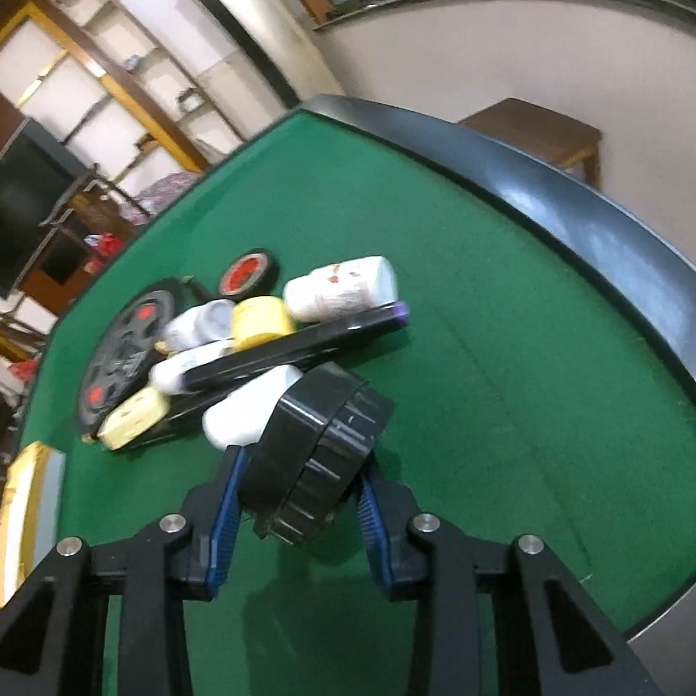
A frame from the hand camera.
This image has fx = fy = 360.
Give me the direct distance from the black round ribbed container seen at <316, 451> to the yellow cap seen at <260, 319>. Measure in millimetres. No need to be exact. -> The black round ribbed container seen at <316, 451> and the yellow cap seen at <260, 319> are 148 mm apart.
Work out which of the small red-and-black tin seen at <247, 273> and the black round ribbed container seen at <316, 451> is closer to the camera. -> Depth-wise, of the small red-and-black tin seen at <247, 273> and the black round ribbed container seen at <316, 451>, the nearer is the black round ribbed container.
How much jaw opening does the yellow cap seen at <260, 319> require? Measure in millimetres. No need to be exact. -> To grasp the yellow cap seen at <260, 319>, the gripper must open about 42 mm.
